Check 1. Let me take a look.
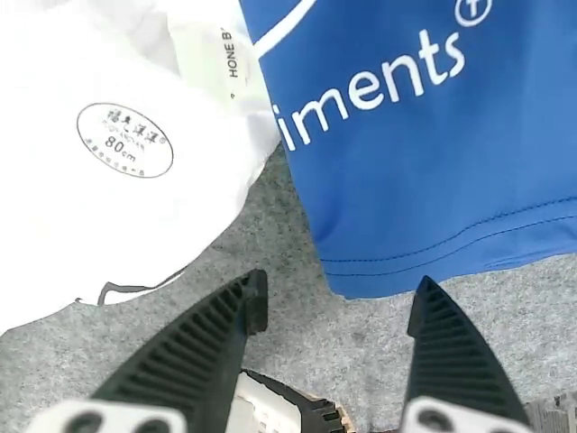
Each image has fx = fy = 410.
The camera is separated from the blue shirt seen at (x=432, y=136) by 15.0 centimetres.
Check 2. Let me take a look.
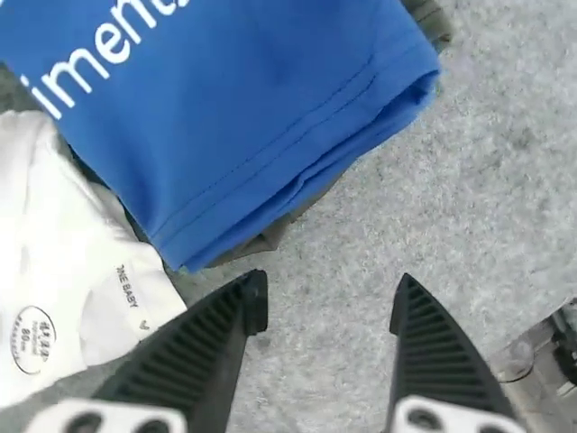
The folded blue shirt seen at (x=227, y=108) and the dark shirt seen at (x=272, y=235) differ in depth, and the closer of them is the folded blue shirt.
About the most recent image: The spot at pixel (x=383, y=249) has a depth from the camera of 22.8 centimetres.
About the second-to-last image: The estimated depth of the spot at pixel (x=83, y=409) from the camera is 7.2 centimetres.
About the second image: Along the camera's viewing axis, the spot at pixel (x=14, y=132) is 18.2 centimetres out.
